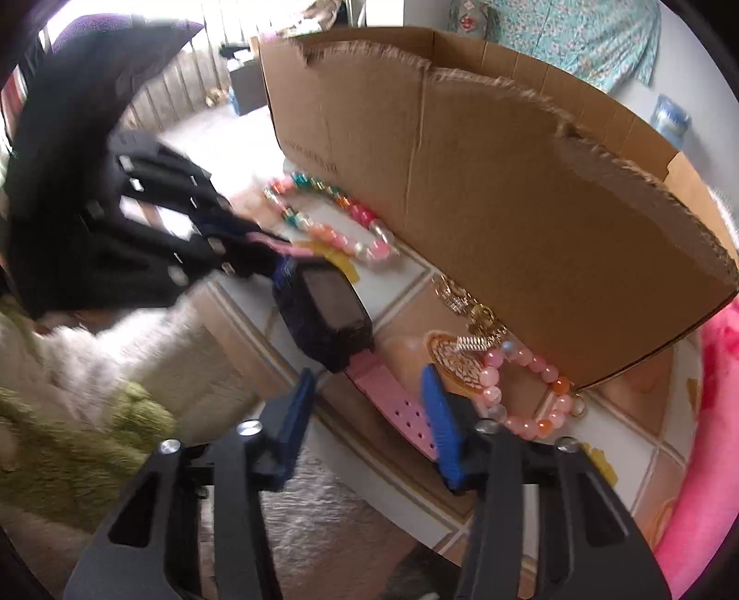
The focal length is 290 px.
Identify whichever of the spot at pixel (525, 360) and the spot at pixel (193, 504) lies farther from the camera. The spot at pixel (525, 360) is further.
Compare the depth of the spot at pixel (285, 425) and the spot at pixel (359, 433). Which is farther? Looks like the spot at pixel (359, 433).
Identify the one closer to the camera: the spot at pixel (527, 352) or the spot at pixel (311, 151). The spot at pixel (527, 352) is in front.
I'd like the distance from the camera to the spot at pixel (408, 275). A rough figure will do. 162 millimeters.
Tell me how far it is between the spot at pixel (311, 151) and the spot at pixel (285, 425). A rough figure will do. About 184 millimeters, straight-line.
